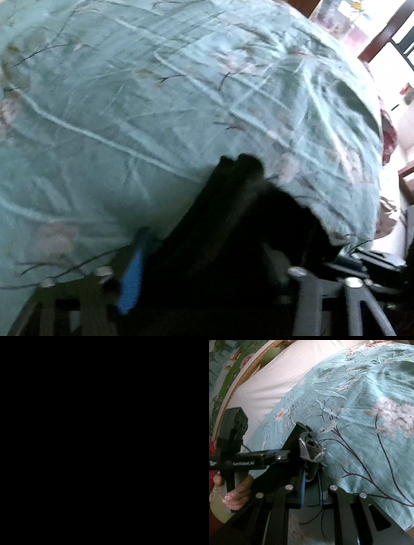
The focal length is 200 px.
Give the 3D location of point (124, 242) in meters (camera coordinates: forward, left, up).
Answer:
(0.115, 0.052, -0.047)

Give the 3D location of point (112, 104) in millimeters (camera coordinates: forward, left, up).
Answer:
(152, 79, 54)

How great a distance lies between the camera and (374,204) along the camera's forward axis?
184mm

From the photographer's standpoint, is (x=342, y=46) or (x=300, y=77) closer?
(x=300, y=77)

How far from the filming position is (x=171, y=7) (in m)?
0.24

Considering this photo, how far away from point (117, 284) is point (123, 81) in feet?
0.54

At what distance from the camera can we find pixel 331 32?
5.032ft

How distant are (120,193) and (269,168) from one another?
0.11 meters

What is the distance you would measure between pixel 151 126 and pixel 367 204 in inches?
9.52

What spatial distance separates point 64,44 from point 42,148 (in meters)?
0.15

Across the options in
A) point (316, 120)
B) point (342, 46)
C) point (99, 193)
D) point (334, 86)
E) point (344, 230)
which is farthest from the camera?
point (342, 46)

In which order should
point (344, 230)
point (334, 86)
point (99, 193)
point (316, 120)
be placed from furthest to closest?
1. point (334, 86)
2. point (316, 120)
3. point (344, 230)
4. point (99, 193)

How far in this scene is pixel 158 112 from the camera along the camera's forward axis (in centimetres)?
15.8

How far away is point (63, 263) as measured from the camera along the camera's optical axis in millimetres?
98

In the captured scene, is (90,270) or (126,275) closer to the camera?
(126,275)

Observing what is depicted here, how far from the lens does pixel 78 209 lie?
0.379ft

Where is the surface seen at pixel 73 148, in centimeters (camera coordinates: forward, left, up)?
(13.1, 10.1, 1.6)

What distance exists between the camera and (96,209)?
4.67 inches

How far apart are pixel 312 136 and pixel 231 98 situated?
0.298ft

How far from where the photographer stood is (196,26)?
0.23 meters

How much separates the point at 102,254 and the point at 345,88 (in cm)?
36.8

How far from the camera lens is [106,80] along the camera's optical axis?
16.1 centimetres
